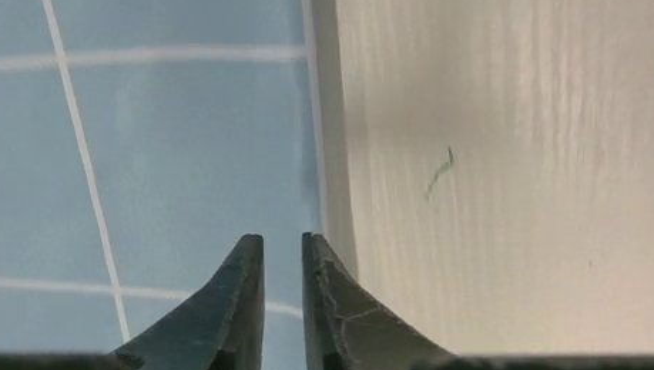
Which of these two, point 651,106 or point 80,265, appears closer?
point 651,106

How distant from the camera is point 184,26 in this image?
0.560 feet

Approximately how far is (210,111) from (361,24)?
0.051 meters

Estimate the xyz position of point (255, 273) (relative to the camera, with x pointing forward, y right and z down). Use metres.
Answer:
(0.118, -0.014, 0.017)

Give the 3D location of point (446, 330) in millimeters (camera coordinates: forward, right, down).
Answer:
(199, 38, 46)

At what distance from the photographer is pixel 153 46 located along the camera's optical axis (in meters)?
0.175

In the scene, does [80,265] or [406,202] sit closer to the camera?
[406,202]

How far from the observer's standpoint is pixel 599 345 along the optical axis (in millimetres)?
194

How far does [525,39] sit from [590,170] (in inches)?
1.59

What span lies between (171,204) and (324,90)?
6.3cm

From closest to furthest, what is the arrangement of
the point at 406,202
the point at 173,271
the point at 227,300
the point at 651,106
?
the point at 227,300 < the point at 651,106 < the point at 406,202 < the point at 173,271

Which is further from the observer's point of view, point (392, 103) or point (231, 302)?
point (392, 103)

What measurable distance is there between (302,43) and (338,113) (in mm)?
22

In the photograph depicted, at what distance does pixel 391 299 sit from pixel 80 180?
10.8 cm

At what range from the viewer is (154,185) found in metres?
0.194

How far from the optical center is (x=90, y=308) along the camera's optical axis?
8.66 inches

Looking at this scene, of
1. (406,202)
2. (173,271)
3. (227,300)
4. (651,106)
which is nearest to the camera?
(227,300)

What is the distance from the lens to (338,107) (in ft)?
0.570

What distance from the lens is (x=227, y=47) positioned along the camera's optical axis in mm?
171

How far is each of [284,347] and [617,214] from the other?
0.112 metres

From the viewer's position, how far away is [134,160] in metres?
0.191

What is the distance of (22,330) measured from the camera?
9.13 inches

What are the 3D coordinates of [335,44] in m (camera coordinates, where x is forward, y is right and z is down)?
(0.166, 0.002, -0.038)
